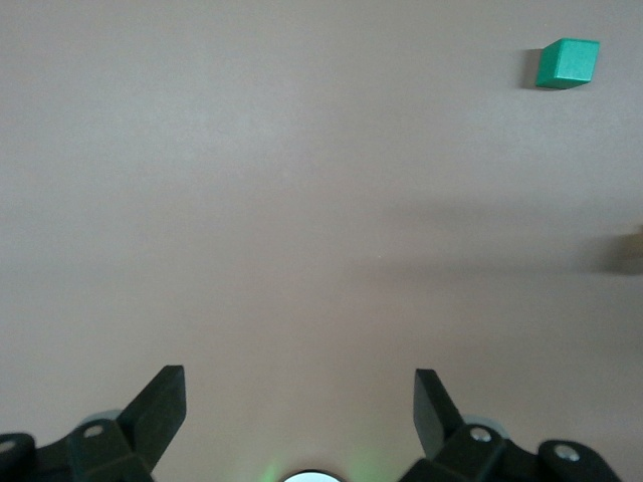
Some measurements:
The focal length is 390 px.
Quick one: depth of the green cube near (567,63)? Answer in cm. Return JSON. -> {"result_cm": 49.7}
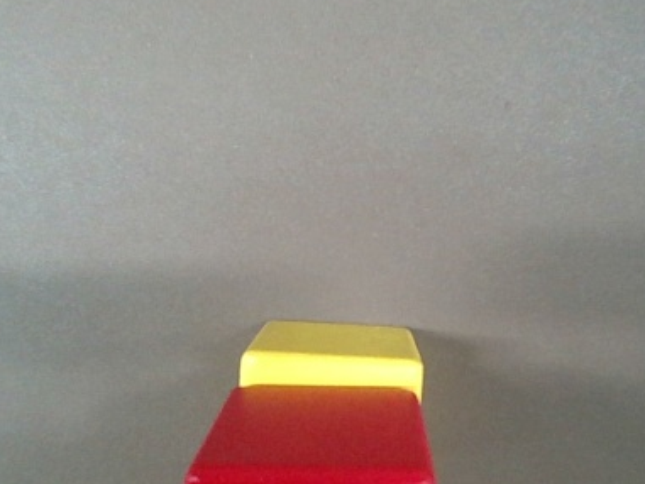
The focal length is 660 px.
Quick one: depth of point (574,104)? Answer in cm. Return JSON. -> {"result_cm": 21.8}
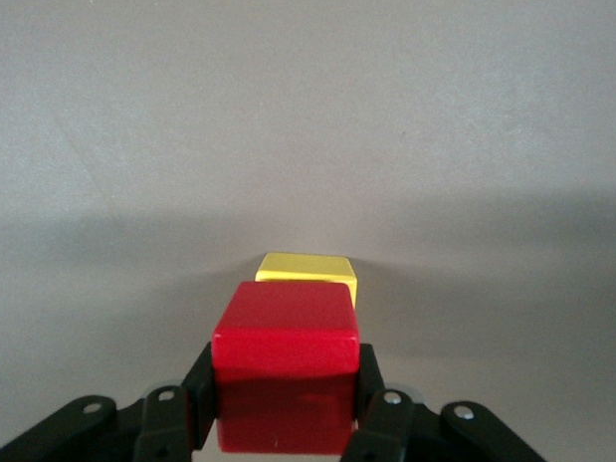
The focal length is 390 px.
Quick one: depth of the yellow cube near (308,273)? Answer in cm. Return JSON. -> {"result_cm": 19.5}
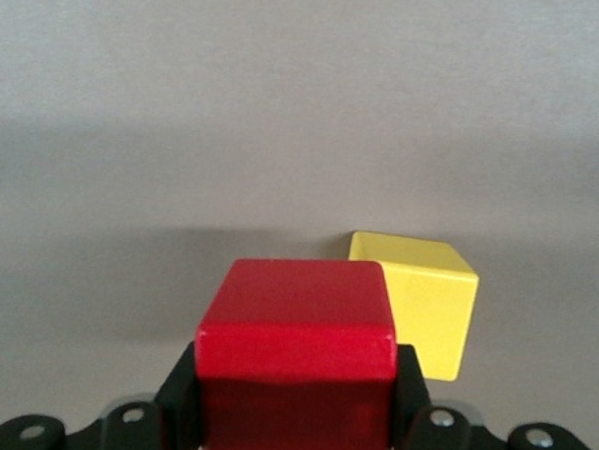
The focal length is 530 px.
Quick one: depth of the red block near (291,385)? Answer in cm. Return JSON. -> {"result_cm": 14.0}
